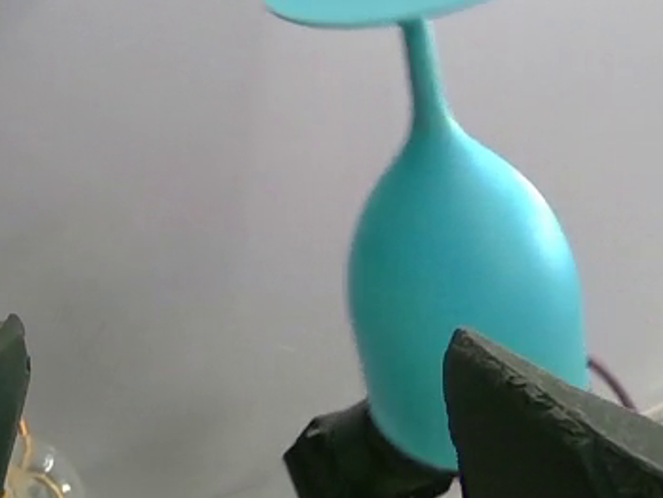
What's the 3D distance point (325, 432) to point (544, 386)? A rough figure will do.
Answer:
Around 35 centimetres
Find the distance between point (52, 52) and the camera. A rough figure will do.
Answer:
Around 78 centimetres
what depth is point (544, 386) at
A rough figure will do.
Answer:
Around 11 centimetres
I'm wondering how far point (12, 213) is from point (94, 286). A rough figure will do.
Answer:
Around 13 centimetres
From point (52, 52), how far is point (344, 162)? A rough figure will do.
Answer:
Around 34 centimetres
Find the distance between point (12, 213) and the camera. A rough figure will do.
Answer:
Around 83 centimetres
